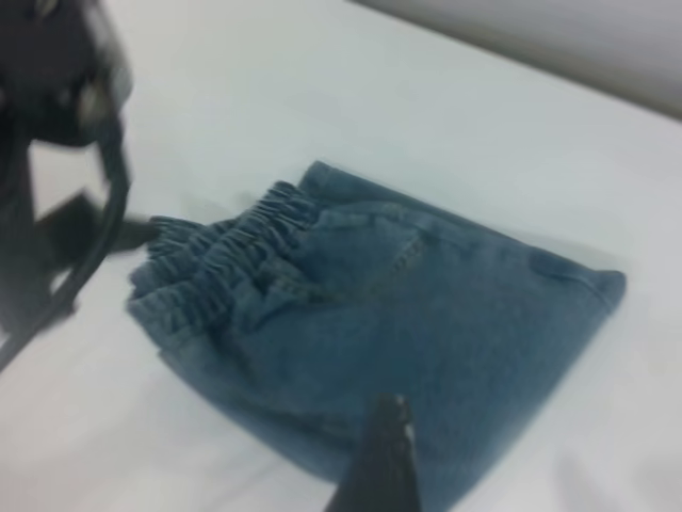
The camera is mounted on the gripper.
Q: Where in the image do you see the pants, and how far from the camera (in cm)? (Use 'not visible' if it's out of view.)
A: (426, 320), 47 centimetres
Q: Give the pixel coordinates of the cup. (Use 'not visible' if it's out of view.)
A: not visible
